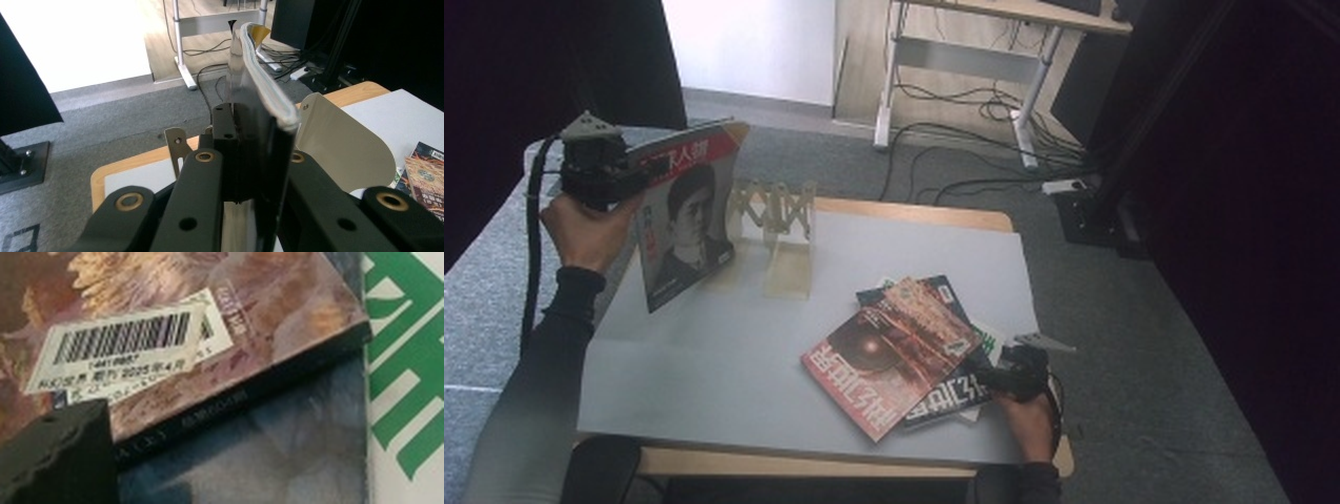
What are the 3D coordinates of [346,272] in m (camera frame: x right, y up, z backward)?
(0.029, 0.024, -0.117)

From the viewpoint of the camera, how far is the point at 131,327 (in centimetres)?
11.9

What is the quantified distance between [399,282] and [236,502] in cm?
6.6

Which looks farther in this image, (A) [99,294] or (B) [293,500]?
(A) [99,294]

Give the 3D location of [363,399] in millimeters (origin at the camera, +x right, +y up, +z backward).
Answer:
(27, -4, -97)

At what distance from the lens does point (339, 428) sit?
3.74 inches

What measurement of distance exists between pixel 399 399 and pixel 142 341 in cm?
5.5

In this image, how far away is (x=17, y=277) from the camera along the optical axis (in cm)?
14.7

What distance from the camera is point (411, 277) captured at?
0.397 ft

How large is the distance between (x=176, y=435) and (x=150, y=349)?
0.02 m

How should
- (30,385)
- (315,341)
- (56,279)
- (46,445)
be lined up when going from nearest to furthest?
1. (46,445)
2. (315,341)
3. (30,385)
4. (56,279)

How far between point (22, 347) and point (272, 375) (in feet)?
0.20

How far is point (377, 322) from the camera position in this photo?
0.12 m

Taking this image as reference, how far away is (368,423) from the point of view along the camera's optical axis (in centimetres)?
9.5

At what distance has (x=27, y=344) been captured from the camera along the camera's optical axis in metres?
0.13

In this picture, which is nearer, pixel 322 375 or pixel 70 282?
pixel 322 375

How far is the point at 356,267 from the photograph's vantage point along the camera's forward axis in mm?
117

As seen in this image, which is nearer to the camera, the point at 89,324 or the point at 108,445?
the point at 108,445

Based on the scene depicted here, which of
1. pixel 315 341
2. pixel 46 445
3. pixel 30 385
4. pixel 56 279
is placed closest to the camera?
pixel 46 445

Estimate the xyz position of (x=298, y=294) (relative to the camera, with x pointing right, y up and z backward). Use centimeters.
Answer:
(1.6, 1.7, -10.6)

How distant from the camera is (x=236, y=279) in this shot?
11.6cm

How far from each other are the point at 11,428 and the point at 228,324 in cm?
4.9

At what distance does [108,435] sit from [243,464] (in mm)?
26
